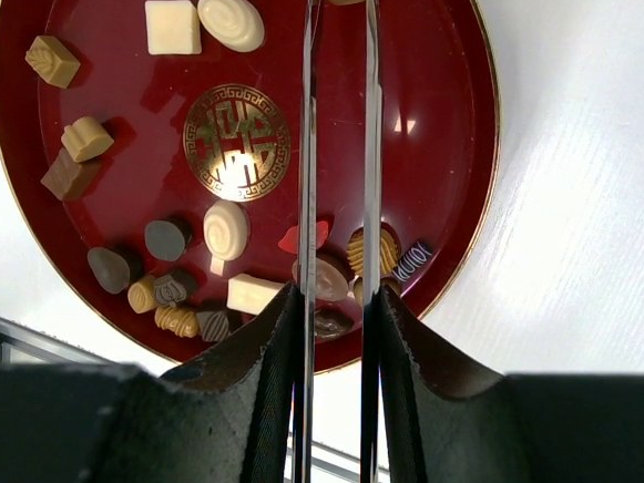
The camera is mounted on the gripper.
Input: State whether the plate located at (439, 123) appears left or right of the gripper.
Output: right
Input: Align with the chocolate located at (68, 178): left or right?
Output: left
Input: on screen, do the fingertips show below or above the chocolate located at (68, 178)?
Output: below
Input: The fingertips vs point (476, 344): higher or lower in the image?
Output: higher
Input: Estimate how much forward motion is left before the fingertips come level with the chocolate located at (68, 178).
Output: approximately 12.5 centimeters
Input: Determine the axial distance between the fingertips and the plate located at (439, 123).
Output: approximately 12.0 centimeters
